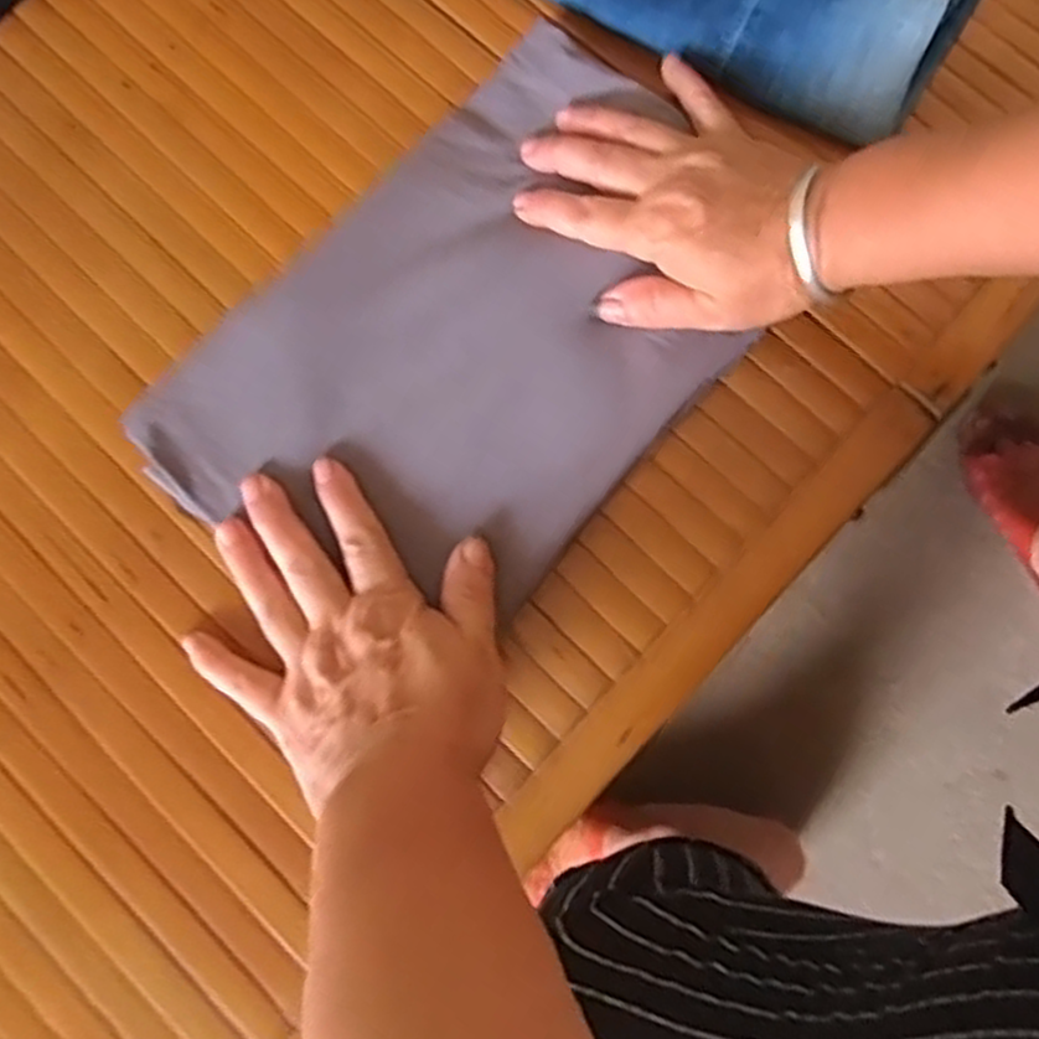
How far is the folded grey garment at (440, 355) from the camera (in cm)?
42.1
